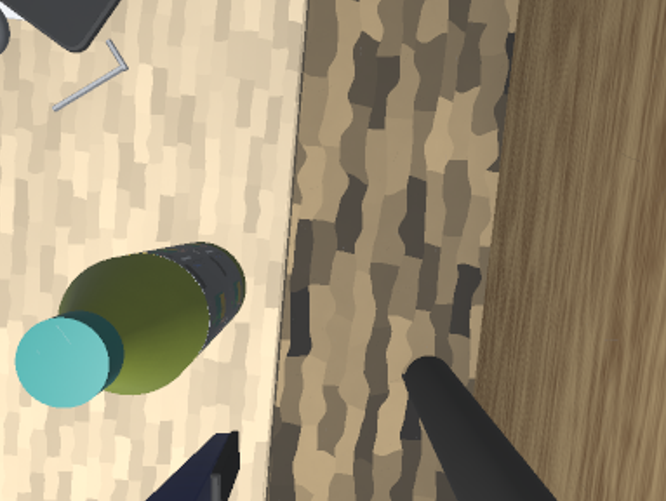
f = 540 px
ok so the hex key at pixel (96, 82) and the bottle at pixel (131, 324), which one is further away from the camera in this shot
I think the hex key.
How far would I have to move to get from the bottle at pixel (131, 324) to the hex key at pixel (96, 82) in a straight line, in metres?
0.220 m or so.
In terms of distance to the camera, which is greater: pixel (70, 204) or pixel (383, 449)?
Pixel (383, 449) lies farther out.
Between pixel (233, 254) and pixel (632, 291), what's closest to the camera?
Pixel (233, 254) sits closer.
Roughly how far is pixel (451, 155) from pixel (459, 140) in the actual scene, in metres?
0.032 m or so.
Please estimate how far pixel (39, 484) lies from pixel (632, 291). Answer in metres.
roughly 0.531 m
